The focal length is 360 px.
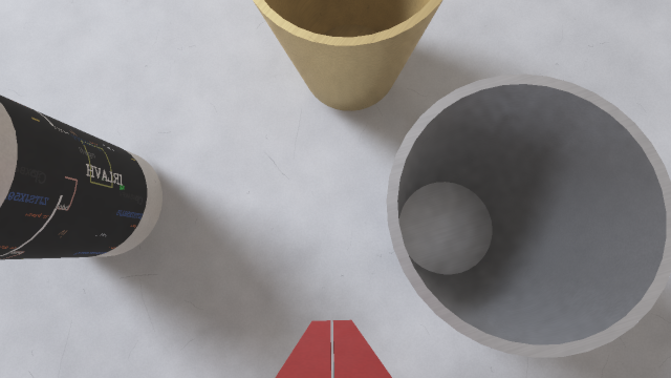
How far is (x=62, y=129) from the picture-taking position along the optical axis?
138 millimetres

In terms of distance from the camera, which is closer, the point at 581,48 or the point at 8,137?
the point at 8,137

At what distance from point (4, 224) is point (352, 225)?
13.6 cm

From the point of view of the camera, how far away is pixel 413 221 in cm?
18.4

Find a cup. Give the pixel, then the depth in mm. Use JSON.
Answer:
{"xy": [532, 215], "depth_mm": 149}

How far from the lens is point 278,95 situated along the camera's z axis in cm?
20.3

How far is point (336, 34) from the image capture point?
0.203m

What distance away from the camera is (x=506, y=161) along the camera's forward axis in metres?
0.146

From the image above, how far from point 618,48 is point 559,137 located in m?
0.130

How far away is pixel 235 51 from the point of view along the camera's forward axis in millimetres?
209

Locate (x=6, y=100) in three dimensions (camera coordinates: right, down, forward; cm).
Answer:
(-11.0, -3.0, 12.0)

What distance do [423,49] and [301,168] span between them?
9.6cm

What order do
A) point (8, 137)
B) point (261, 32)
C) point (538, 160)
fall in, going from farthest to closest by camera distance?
point (261, 32) > point (538, 160) > point (8, 137)

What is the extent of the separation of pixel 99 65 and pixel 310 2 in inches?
5.21

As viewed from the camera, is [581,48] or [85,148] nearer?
[85,148]

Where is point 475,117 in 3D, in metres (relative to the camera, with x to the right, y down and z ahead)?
(0.046, -0.024, 0.118)

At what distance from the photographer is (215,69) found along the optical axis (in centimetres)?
20.8

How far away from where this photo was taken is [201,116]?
0.203 m
